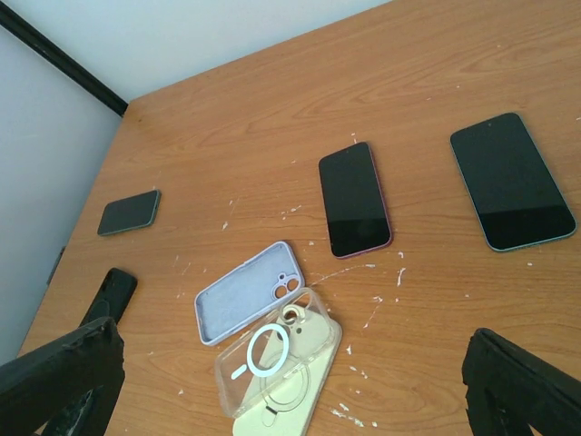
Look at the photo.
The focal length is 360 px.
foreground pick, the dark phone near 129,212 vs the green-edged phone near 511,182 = green-edged phone
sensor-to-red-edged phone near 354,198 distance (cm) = 42.2
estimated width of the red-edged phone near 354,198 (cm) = 7.1
